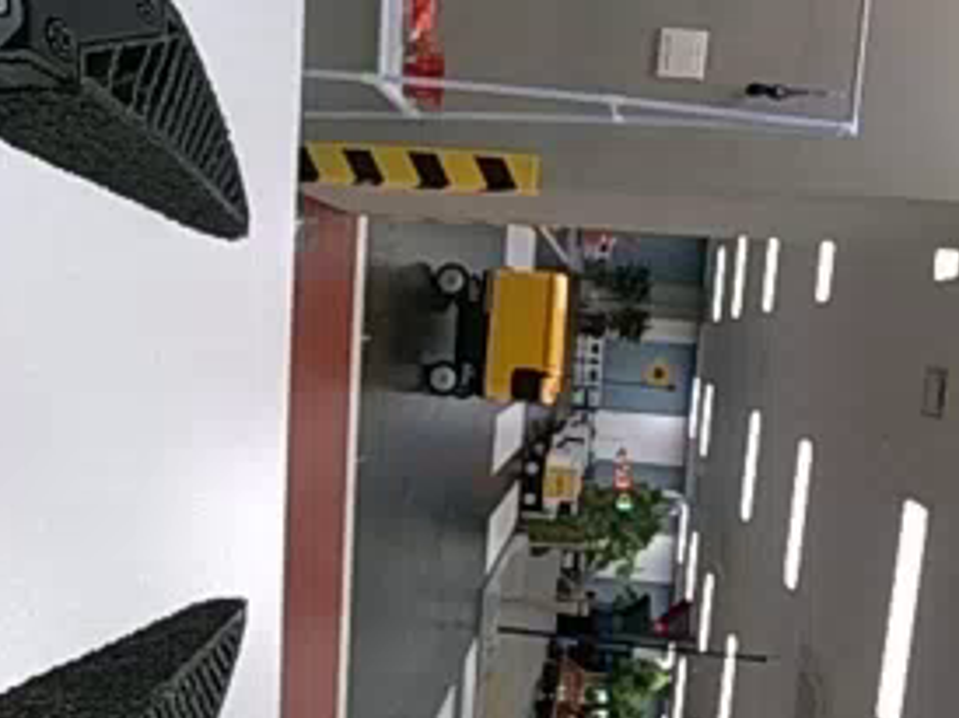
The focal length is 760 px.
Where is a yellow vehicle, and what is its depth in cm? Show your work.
Pixel: (502, 366)
Endpoints: (492, 397), (502, 271)
Span in pixels = sqrt((502 - 492)**2 + (397 - 271)**2) = 126 px
Real span ~ 69.0 cm
Depth = focal length * real span / span in pixels = 760 * 69.0 / 126 = 416.2 cm
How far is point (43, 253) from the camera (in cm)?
34.5
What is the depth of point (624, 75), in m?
2.03
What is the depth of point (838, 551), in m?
5.42
